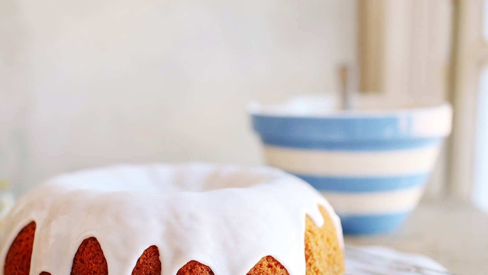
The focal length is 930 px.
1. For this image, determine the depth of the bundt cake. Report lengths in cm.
71.7 cm
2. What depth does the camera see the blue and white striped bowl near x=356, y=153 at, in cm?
94.8 cm
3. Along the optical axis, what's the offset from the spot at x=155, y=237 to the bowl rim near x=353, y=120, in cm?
21.7 cm
